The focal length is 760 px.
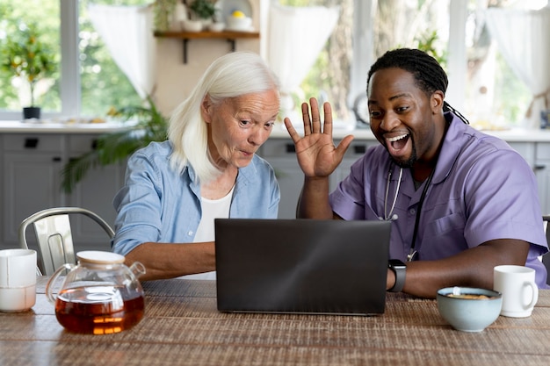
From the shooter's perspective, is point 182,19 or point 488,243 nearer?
point 488,243

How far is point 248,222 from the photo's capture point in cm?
148

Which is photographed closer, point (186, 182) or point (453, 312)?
point (453, 312)

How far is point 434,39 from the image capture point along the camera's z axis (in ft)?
16.0

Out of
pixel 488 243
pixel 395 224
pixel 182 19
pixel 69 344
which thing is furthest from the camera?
pixel 182 19

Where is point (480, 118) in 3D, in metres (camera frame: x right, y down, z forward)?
(1.39, -0.44, 5.14)

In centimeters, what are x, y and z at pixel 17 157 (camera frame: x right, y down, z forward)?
(-165, -16, 484)

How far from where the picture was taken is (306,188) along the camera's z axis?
2.21 m

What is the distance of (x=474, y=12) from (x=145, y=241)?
393cm

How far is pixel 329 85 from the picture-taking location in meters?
5.33

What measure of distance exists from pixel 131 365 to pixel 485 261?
2.82ft

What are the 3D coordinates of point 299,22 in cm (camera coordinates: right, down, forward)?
(16, -109, 514)

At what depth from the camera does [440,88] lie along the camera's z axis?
2.09 meters

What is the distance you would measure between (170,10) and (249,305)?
381cm

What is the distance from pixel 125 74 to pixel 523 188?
3.91 m

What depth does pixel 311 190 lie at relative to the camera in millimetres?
2199

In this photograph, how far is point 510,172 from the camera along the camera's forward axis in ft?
6.23

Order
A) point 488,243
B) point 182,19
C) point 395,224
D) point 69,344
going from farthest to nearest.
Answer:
point 182,19 > point 395,224 > point 488,243 > point 69,344

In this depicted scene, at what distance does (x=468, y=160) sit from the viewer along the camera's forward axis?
1.96m

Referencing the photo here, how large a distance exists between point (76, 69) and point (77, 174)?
42.0 inches

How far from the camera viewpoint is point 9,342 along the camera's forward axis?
4.48 ft

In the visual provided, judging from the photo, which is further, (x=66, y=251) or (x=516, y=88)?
(x=516, y=88)

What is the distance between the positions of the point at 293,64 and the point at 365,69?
0.52m
